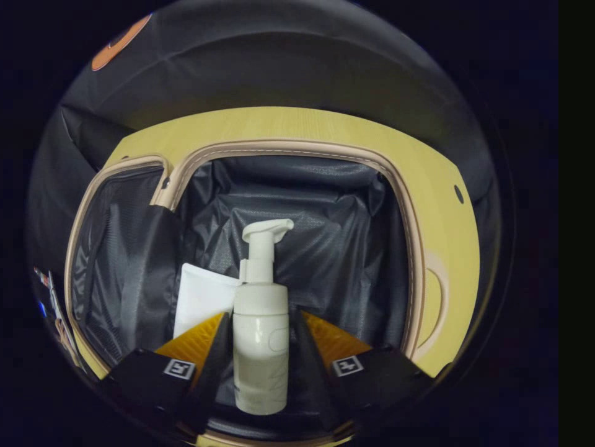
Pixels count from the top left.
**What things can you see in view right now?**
Pump bottle, white tube-like item, yellow bag, gripper jaws

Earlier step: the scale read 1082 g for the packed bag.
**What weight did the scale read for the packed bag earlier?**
1082 g

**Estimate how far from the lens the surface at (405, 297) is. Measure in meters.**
0.137

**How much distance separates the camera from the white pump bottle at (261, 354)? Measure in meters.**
0.095

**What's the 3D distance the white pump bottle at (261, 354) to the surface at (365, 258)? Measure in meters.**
0.149

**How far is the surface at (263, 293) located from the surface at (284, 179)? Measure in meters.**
0.137

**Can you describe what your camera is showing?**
Your gripper is at a white pump bottle in front of an open yellow bag with a black lining, which also has a flat white item in it.

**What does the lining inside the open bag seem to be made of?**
It seems to be made of a shiny black fabric, possibly nylon.

